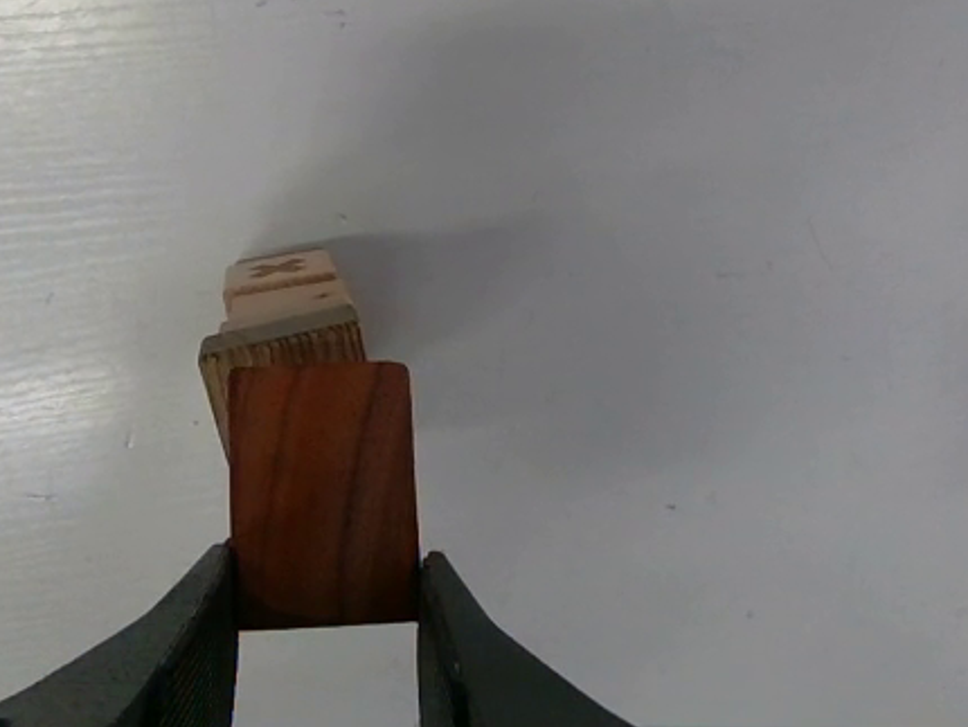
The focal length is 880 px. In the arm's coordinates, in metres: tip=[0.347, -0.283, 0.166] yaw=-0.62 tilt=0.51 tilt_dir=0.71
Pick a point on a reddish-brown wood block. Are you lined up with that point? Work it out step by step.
Reddish-brown wood block: pixel (325, 494)
Spot straight below the gripper: (330, 558)
Error right in the picture: about -0.001 m
Error up in the picture: about 0.009 m
Picture right, in the arm's axes = (cos(yaw), sin(yaw)) = (cos(-0.62), sin(-0.62)) = (0.814, -0.581)
Picture up, in the arm's axes = (-sin(yaw), cos(yaw)) = (0.581, 0.814)
Move = error right * picture right + error up * picture up = -0.001 * (0.814, -0.581) + 0.009 * (0.581, 0.814) = (0.004, 0.008) m
Target = tip + move = (0.347, -0.283) + (0.004, 0.008) = (0.351, -0.275) m
Distance to move = sqrt(0.004^2 + 0.008^2) = 0.009 m
Lined up (within 0.02 m)? 0.009 < 0.02, so yes
